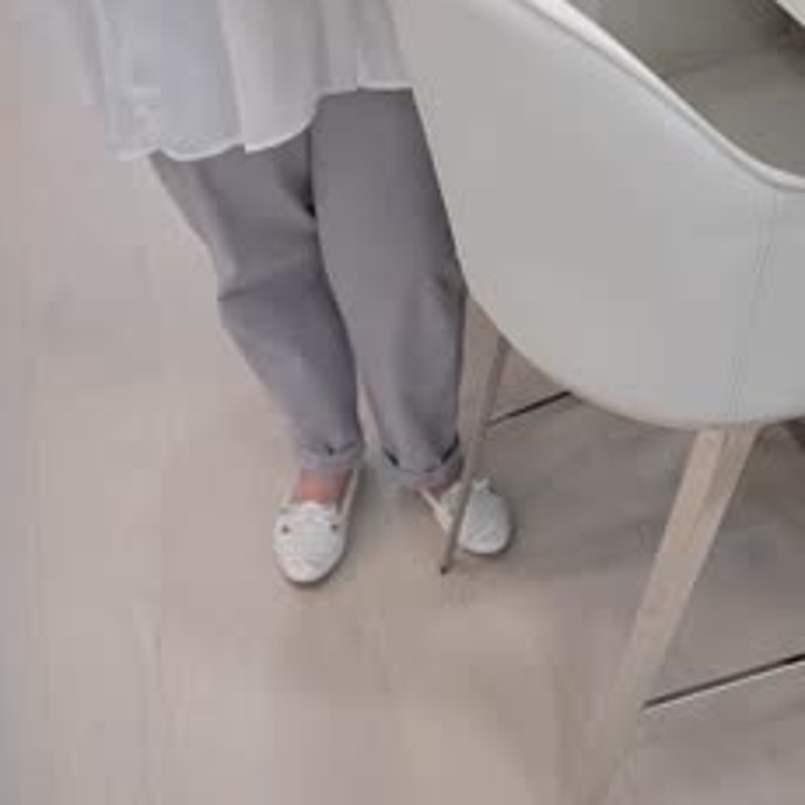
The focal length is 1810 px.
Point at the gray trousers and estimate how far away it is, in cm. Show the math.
Position in the image: (341, 281)
Opposite edges: (295, 138), (407, 484)
Apparent size = sqrt((407 - 295)^2 + (484 - 138)^2) = 364 px
Real size ≈ 47.2 cm
Distance from the camera = focal length * real size / apparent size = 1810 * 47.2 / 364 = 234.7 cm
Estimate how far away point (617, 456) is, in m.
2.787
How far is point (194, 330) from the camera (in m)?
3.030
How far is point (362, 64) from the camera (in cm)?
205.4
